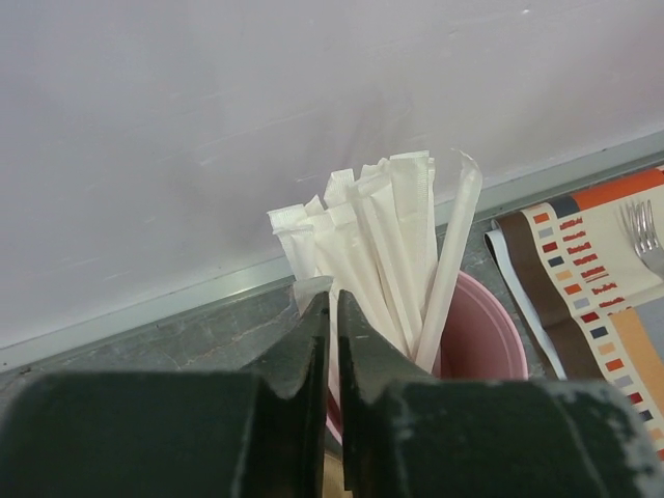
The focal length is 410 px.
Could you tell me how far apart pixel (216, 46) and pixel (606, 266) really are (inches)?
Approximately 14.5 inches.

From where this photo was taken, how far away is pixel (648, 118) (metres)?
Pixel (648, 118) sits about 0.404 metres away.

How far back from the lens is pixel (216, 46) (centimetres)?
Looks like 17.9 centimetres.

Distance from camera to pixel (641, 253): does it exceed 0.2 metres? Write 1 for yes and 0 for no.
1

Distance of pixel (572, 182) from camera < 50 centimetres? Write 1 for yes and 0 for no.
1

